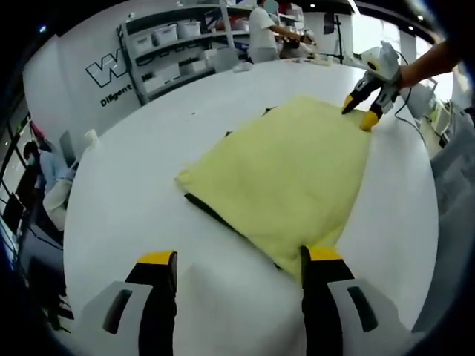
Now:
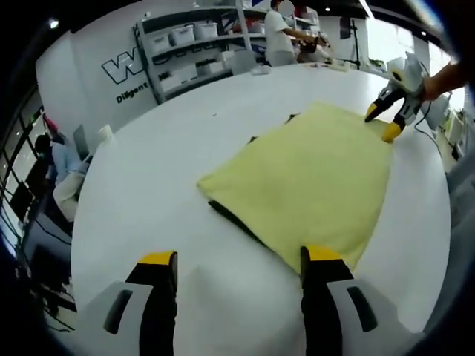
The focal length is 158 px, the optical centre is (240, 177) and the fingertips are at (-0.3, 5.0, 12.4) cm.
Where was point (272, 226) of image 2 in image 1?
[246, 216]
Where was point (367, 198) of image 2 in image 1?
[341, 186]
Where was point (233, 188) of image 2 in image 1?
[209, 180]
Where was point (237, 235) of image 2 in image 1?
[214, 227]
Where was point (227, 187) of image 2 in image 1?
[203, 180]
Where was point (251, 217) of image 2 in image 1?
[225, 208]
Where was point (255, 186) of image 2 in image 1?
[229, 178]
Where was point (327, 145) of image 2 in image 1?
[302, 136]
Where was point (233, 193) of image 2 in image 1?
[209, 186]
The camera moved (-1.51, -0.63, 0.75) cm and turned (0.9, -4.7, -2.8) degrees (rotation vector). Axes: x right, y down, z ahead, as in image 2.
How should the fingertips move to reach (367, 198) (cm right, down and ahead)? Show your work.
Same point in image 1: (341, 186)
Lens distortion: too large to triangulate
Estimated depth: about 14.4 cm
Right of the camera: about 15.3 cm
Down from the camera: about 2.5 cm
Offset = (right, down, depth) - fingertips = (15.3, 2.5, 14.4) - (-0.3, 5.0, 12.4) = (15.6, -2.5, 2.0) cm
Between the fingers? no
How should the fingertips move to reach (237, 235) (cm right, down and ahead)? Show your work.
Same point in image 1: (214, 227)
Lens distortion: too large to triangulate
Estimated depth: about 15.3 cm
Right of the camera: about -0.3 cm
Down from the camera: about 5.9 cm
Offset = (right, down, depth) - fingertips = (-0.3, 5.9, 15.3) - (-0.3, 5.0, 12.4) = (0.0, 0.9, 2.9) cm
Between the fingers? no
